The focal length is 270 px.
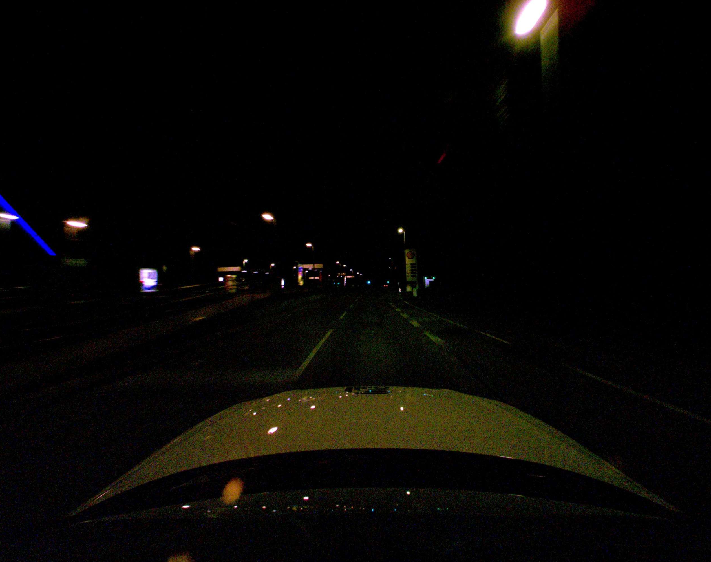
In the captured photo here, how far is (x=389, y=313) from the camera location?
13.9 meters

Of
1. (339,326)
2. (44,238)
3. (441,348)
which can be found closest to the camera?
(441,348)

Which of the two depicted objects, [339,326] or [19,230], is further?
[19,230]

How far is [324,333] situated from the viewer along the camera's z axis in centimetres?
848

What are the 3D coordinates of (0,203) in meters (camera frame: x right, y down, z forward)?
(-36.04, -7.76, 29.07)

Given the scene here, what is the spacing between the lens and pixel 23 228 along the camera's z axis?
30889 mm

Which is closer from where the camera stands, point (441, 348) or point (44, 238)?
point (441, 348)

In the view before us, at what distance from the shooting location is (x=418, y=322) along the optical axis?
34.1ft

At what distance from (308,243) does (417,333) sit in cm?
1853

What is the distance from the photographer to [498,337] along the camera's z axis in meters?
6.64

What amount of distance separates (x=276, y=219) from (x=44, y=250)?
36.2m

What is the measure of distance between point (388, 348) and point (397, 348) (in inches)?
7.8

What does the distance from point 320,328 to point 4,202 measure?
41101 millimetres

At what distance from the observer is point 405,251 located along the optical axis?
38.4 meters

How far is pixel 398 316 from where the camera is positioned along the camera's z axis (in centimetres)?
1249

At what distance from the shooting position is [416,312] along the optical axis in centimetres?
1389

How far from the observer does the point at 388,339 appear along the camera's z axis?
7230 millimetres

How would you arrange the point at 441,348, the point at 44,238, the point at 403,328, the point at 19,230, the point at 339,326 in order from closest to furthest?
the point at 441,348
the point at 403,328
the point at 339,326
the point at 19,230
the point at 44,238

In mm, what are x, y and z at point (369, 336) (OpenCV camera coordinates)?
(430, 1554, 7672)

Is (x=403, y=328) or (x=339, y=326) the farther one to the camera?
(x=339, y=326)

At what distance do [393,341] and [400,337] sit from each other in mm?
520

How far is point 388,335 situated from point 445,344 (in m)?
1.79

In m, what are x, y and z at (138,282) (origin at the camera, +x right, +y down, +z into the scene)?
(-33.60, 0.24, 43.62)
